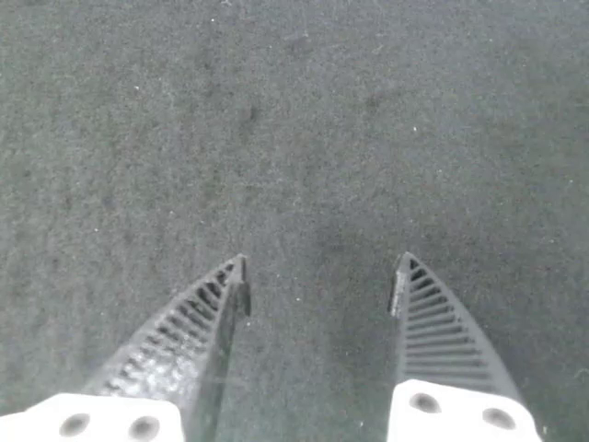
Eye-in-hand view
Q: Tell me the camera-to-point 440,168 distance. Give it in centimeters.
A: approx. 16.6 cm
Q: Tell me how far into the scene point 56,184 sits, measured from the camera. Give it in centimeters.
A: approx. 18.4 cm
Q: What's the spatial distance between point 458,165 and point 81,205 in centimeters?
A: approx. 15.7 cm
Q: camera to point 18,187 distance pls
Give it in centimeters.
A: approx. 18.6 cm
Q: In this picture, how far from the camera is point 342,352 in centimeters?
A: approx. 15.1 cm
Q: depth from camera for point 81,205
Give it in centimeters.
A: approx. 18.0 cm
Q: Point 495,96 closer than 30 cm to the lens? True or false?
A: true
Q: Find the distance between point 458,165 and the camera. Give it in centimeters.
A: approx. 16.6 cm
